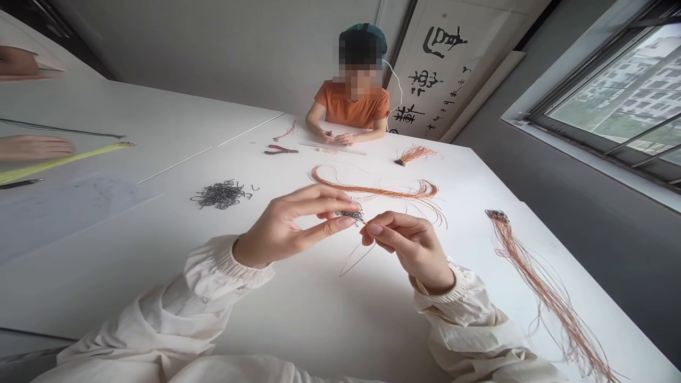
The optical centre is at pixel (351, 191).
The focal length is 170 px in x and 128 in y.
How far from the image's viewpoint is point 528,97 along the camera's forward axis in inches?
40.95

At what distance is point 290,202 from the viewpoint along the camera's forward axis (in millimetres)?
161

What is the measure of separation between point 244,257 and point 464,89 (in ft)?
6.484

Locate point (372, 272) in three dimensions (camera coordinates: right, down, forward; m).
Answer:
(0.041, 0.213, 0.332)

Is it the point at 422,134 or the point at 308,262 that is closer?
the point at 308,262

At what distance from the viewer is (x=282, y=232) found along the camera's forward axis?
15.6cm

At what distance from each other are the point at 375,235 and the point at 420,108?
1.936 meters

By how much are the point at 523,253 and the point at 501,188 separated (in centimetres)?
40.2

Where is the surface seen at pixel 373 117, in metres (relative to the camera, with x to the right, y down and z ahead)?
(0.118, -0.529, 0.902)

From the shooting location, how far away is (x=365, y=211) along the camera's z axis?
476 millimetres

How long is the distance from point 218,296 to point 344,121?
1.053 meters

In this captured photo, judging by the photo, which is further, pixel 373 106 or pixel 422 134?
pixel 422 134

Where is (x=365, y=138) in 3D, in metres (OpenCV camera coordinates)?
(0.074, -0.354, 0.848)

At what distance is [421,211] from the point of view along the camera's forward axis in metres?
0.523

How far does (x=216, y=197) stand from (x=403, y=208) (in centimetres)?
52.1

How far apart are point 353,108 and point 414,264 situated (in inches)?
38.56

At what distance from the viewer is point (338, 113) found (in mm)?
921

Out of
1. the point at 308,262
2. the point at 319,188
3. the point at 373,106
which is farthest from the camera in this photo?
the point at 373,106

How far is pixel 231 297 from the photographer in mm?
199

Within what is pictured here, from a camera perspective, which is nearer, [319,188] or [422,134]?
[319,188]

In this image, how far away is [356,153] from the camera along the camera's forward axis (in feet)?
2.496

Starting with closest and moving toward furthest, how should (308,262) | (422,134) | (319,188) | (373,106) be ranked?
1. (319,188)
2. (308,262)
3. (373,106)
4. (422,134)

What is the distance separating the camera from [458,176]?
2.423ft
